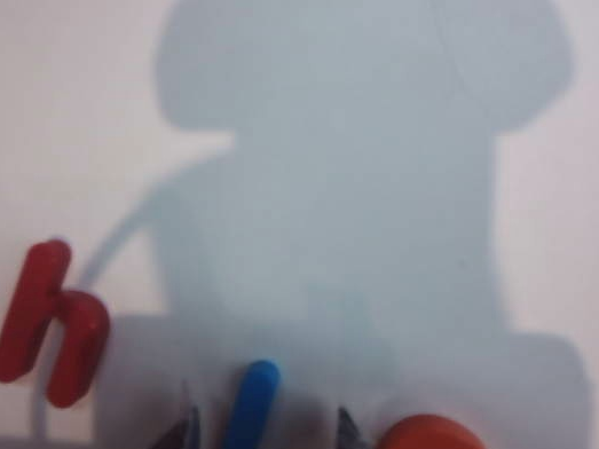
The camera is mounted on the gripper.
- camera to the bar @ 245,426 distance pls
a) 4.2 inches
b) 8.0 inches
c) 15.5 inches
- a) 4.2 inches
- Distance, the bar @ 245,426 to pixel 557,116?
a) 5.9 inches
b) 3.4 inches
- b) 3.4 inches
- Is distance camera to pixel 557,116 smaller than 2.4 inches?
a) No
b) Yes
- a) No
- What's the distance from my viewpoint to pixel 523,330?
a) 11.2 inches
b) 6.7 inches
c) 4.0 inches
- c) 4.0 inches
